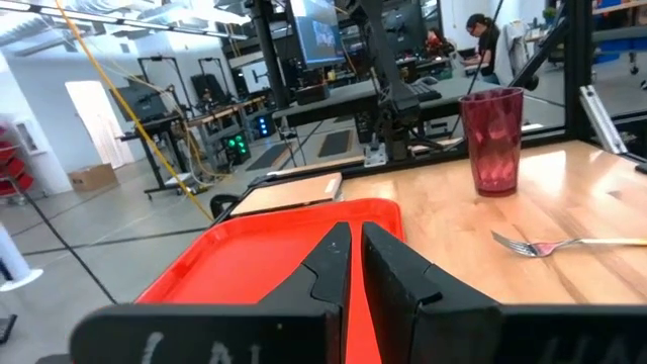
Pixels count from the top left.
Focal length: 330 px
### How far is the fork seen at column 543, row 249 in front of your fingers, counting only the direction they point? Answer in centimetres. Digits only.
23.5

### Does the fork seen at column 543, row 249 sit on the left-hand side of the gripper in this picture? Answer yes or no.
No

